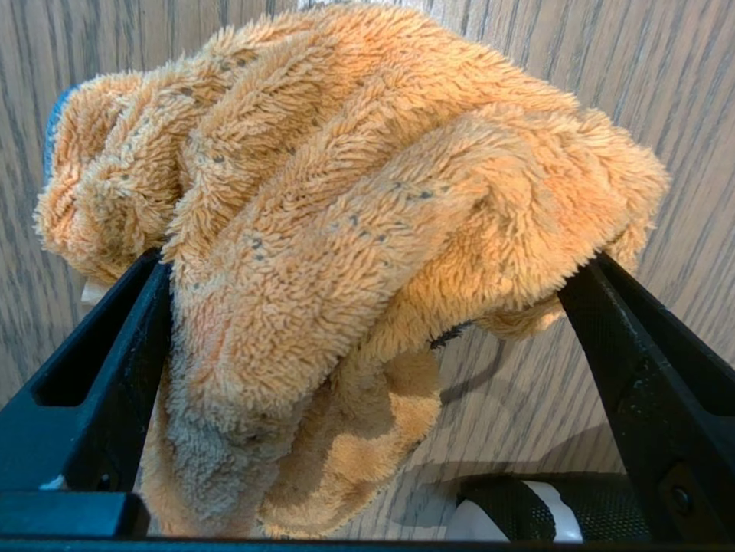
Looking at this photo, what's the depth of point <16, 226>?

roughly 11.4 centimeters

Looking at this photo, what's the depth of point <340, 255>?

roughly 7.8 centimeters

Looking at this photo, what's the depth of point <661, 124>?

roughly 14.4 centimeters

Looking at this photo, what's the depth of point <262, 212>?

roughly 8.5 centimeters

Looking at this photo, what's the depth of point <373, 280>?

roughly 7.8 centimeters

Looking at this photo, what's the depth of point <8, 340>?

roughly 12.6 centimeters

